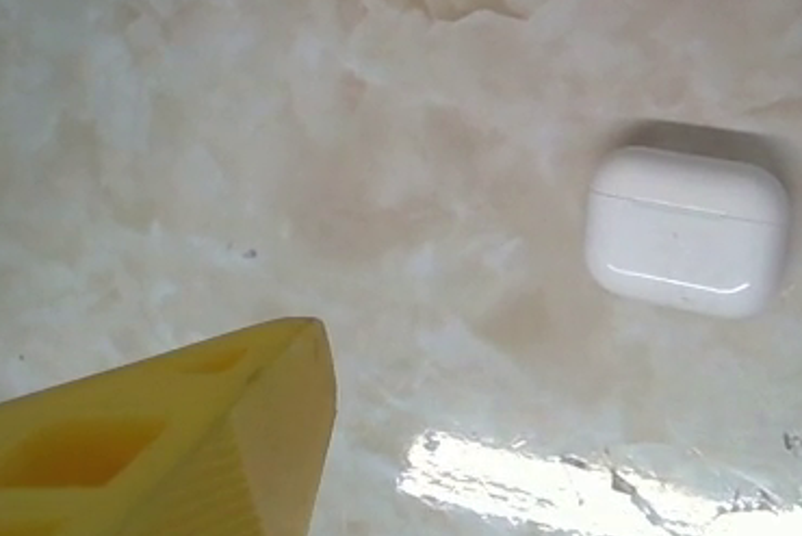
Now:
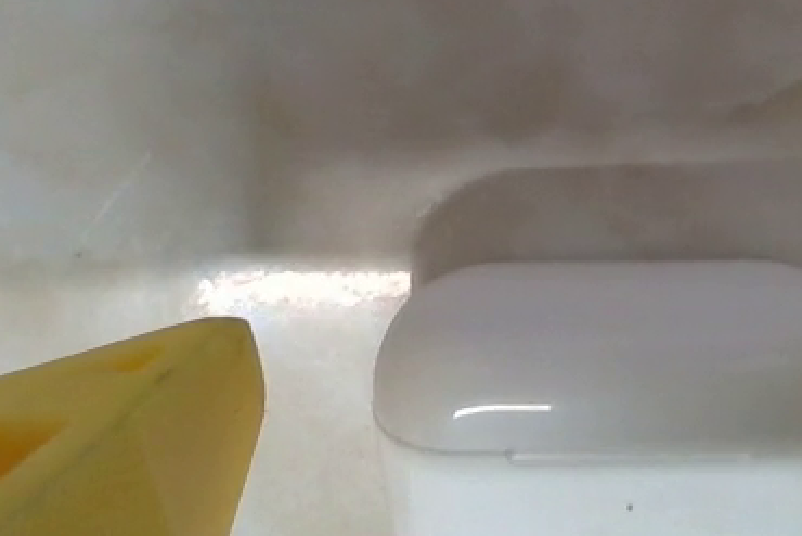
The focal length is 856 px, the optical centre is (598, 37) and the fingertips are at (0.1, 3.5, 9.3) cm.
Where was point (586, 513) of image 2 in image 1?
[658, 234]
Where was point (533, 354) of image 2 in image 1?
[649, 167]
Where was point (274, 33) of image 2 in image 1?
[585, 53]
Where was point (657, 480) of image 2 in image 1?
[687, 221]
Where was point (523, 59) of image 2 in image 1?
[672, 75]
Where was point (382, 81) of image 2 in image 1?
[619, 76]
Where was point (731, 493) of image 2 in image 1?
[715, 234]
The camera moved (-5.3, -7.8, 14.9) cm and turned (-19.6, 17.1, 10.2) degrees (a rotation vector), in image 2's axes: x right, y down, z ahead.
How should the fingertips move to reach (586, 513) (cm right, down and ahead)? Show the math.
Same point in image 1: (658, 234)
Lens distortion: small
Corrected for the turn = (658, 234) rotated by (19.6, -17.1, -10.2) degrees = (407, -53)
Disparity in y = -53 − 513 = -566 px
Pixels from centre = -53 − 37 = -90 px
Depth = (focal length × move down − pixels from centre × move ahead) / disparity = (856 × (-7.8) − (-90) × 14.9) / (-566) = (-6676.8 − (-1341)) / (-566) = -5335.8 / (-566) = 9.4 cm
Right of the camera = (x − centre x) × depth / focal length = (586 − 598) × 9.4 / 856 = -0.1 cm
Down from the camera = (y − centre y) × depth / focal length = (513 − 37) × 9.4 / 856 = 5.2 cm
From the fingertips = (right, down, depth) − fingertips = (-0.1, 5.2, 9.4) − (0.1, 3.5, 9.3) = (-0.2, 1.7, 0.1) cm
Would closing now pinch that exact spot? maybe
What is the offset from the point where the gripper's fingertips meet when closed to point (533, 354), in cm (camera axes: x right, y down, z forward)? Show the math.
Same point in image 1: (649, 167)
Lens distortion: small
Corrected for the turn = (649, 167) rotated by (19.6, -17.1, -10.2) degrees = (384, -118)
Disparity in y = -118 − 354 = -472 px
Pixels from centre = -118 − 37 = -155 px
Depth = (focal length × move down − pixels from centre × move ahead) / disparity = (856 × (-7.8) − (-155) × 14.9) / (-472) = (-6676.8 − (-2309.5)) / (-472) = -4367.3 / (-472) = 9.3 cm
Right of the camera = (x − centre x) × depth / focal length = (533 − 598) × 9.3 / 856 = -0.7 cm
Down from the camera = (y − centre y) × depth / focal length = (354 − 37) × 9.3 / 856 = 3.4 cm
From the fingertips = (right, down, depth) − fingertips = (-0.7, 3.4, 9.3) − (0.1, 3.5, 9.3) = (-0.8, -0.1, 0.0) cm
Would closing now pinch that exact spot? yes
